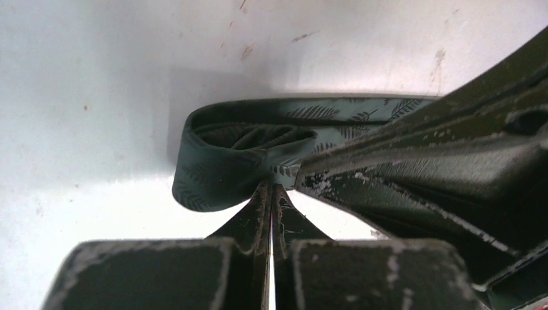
the point at (x=383, y=148) camera range = 98 mm
real distance the point at (x=410, y=112) to the point at (x=383, y=148) = 133 mm
the point at (x=517, y=46) to the point at (x=155, y=225) dist = 329 mm
the point at (x=517, y=46) depth value = 247 mm
the point at (x=517, y=231) depth estimate = 88 mm
the point at (x=351, y=38) behind the point at (x=467, y=186) (depth) = 66 mm
